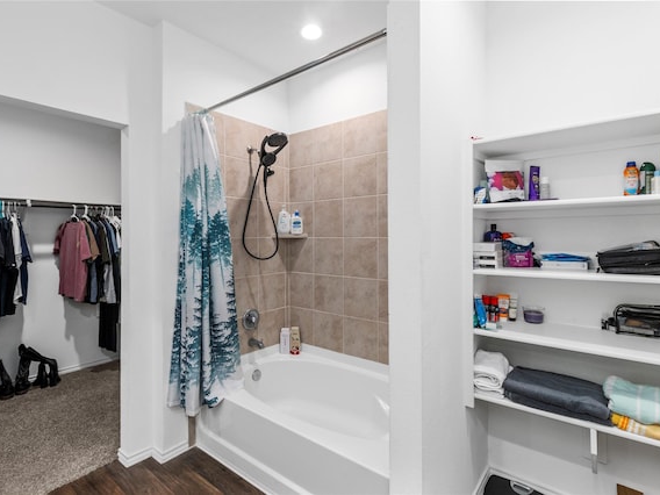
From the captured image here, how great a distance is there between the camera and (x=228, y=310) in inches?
85.6

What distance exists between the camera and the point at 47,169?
3281 mm

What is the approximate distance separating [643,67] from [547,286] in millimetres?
999

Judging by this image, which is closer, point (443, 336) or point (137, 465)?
point (443, 336)

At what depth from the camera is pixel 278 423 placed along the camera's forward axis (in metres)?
1.87

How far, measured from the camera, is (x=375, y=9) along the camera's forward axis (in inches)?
81.1

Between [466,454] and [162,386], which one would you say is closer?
[466,454]

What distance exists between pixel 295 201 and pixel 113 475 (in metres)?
2.07

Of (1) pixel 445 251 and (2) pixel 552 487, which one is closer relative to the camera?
(1) pixel 445 251

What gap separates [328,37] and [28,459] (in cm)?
313

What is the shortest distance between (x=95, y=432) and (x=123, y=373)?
0.67m

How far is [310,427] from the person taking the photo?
182 centimetres

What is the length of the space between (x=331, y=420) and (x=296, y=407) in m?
0.28

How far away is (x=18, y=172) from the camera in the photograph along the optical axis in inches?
122

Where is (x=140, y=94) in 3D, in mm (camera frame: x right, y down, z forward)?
(-1119, -900, 2132)

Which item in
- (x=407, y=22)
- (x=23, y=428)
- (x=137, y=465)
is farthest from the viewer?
(x=23, y=428)

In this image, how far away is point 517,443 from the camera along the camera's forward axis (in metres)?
1.93

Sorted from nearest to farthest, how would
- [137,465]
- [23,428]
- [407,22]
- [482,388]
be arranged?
1. [407,22]
2. [482,388]
3. [137,465]
4. [23,428]

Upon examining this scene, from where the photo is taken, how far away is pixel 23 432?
2425mm

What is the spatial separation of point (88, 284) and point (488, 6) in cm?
371

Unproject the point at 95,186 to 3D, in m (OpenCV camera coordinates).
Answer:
(-2.34, -0.61, 3.60)

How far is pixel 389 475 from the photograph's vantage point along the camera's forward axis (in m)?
1.46

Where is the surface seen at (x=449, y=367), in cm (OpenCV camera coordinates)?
(49, 50, 153)
